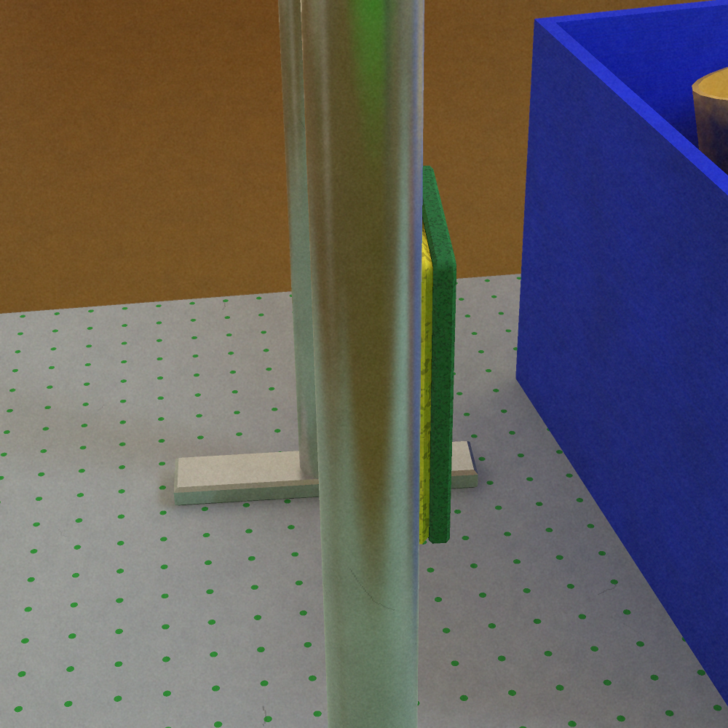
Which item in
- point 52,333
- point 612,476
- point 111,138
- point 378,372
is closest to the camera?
point 378,372

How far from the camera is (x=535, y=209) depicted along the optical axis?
2.539 ft

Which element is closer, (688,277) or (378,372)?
(378,372)

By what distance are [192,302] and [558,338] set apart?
27.3cm

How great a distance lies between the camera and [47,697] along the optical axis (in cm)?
63.7

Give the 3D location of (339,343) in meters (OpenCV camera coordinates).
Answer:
(-0.006, -0.005, 0.347)

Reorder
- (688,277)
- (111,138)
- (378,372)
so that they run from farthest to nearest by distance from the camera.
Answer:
(111,138) → (688,277) → (378,372)

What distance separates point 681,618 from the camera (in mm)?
662

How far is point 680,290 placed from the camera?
0.612 metres

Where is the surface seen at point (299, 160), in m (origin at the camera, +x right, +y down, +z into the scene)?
(-0.029, -0.093, 0.654)

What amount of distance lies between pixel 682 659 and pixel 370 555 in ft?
1.045

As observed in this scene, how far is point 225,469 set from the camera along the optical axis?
0.758m

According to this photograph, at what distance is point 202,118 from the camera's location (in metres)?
3.234

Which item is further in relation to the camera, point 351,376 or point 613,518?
point 613,518

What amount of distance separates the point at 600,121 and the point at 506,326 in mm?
251

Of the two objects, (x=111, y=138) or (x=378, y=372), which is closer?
(x=378, y=372)

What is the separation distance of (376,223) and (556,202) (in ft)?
1.404

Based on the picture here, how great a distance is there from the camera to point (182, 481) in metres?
0.750

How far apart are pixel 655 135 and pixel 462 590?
236 millimetres

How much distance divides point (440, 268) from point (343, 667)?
120mm

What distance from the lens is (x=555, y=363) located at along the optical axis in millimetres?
780

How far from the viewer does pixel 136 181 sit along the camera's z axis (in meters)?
2.956

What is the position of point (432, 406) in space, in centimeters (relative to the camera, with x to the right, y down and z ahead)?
(1.9, 1.2, 38.8)
